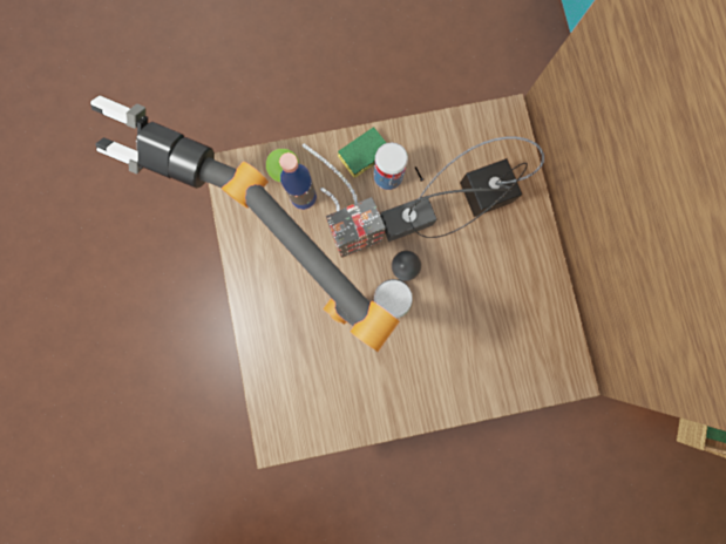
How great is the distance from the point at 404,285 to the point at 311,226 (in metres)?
0.25

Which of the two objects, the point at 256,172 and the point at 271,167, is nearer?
the point at 256,172

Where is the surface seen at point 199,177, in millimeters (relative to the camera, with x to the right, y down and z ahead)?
(-265, -154, 760)

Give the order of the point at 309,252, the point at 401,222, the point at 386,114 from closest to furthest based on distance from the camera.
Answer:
the point at 309,252
the point at 401,222
the point at 386,114

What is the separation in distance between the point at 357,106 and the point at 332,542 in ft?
5.23

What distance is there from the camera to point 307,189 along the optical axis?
941mm

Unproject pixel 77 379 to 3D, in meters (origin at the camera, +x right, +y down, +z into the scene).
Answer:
(-1.023, 0.385, 1.677)

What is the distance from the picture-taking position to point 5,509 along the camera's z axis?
5.329 ft

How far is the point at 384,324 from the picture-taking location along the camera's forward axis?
0.68m

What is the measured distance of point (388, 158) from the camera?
0.95m

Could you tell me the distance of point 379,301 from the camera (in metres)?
1.00

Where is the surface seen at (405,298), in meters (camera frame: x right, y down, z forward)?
(0.091, 0.057, 1.004)

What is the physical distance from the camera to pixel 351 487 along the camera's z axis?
5.394ft

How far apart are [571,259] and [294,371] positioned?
67.5cm

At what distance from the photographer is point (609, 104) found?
82.1 cm

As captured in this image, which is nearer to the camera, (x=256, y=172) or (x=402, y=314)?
(x=256, y=172)

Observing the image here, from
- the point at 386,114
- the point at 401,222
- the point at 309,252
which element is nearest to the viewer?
the point at 309,252

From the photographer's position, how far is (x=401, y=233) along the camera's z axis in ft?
3.29

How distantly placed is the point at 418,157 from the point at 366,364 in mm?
483

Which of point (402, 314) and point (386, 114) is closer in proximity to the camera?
point (402, 314)

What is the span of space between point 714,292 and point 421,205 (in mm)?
530

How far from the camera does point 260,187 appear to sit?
0.76 metres

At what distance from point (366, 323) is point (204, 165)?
36.3cm
